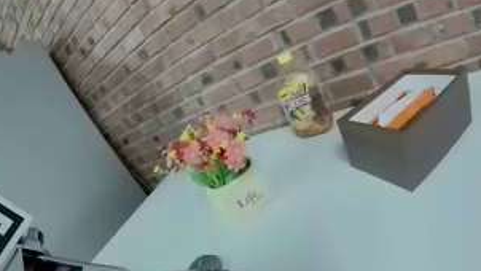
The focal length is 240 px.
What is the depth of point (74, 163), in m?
0.891
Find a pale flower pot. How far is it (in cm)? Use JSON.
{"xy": [242, 198], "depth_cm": 41.9}
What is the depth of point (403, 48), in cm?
45.7
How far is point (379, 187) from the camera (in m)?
0.322
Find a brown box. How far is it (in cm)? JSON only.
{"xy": [402, 158], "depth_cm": 26.7}
